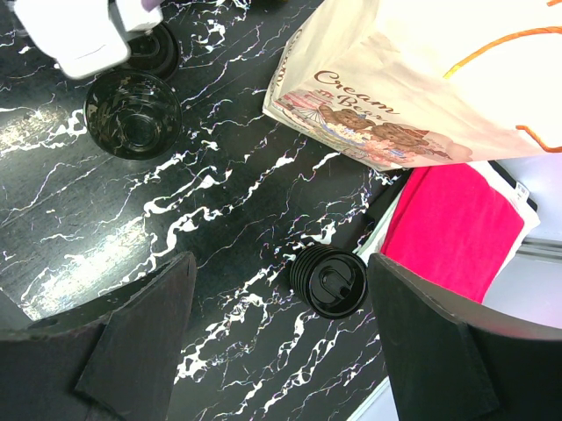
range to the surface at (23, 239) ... 38.0 cm
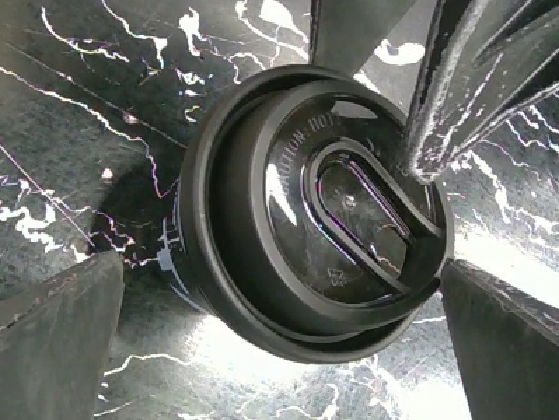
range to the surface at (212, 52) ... 26.2 cm
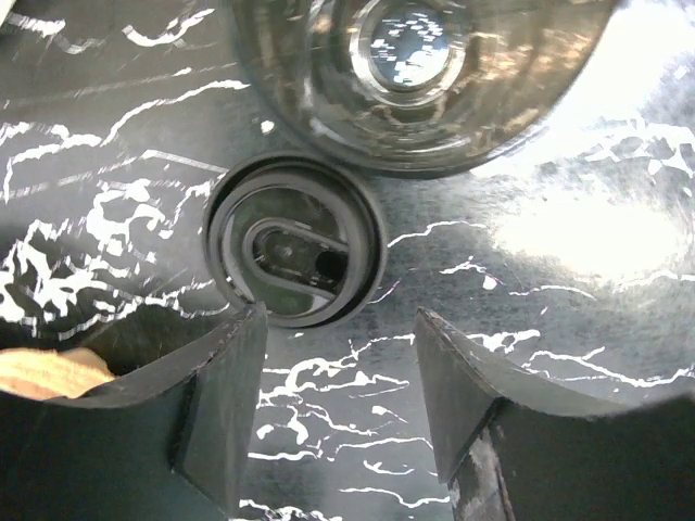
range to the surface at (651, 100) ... 17.0 cm
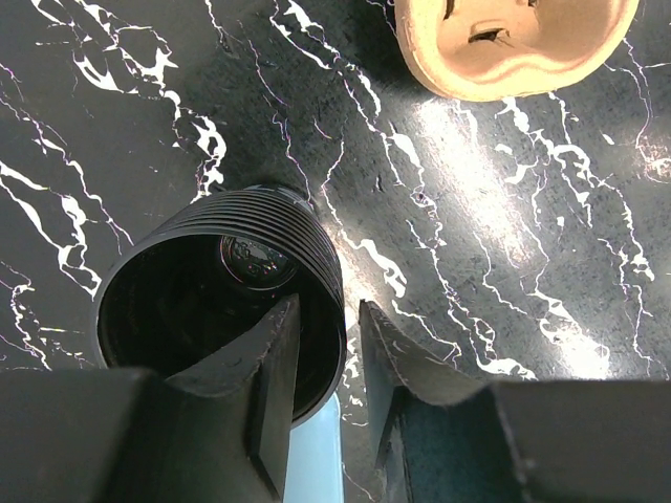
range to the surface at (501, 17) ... 21.8 cm
